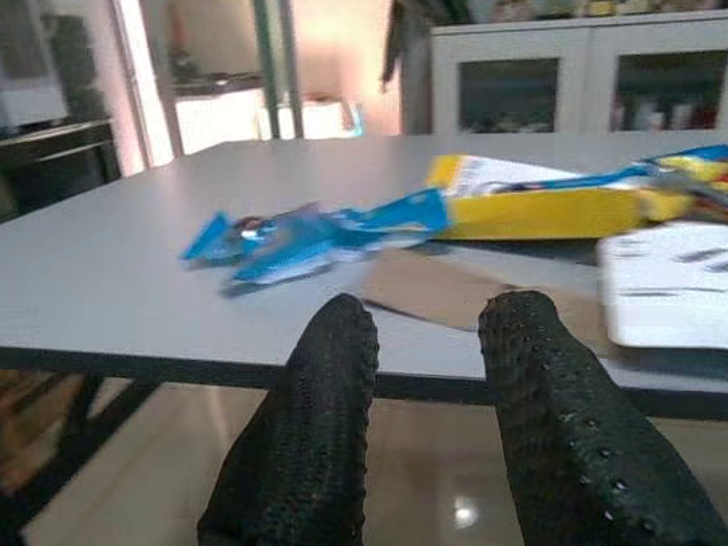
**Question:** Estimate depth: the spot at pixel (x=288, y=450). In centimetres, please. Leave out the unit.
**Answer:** 6.2

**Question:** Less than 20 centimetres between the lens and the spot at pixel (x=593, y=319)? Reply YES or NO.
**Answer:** NO

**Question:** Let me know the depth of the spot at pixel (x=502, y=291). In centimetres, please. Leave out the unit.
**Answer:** 31.8

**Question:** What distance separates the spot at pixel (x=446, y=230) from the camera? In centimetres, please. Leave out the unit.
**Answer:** 40.6

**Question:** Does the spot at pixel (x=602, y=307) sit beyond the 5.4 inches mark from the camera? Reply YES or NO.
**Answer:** YES

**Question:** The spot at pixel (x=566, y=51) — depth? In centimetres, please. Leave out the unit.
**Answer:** 118.9

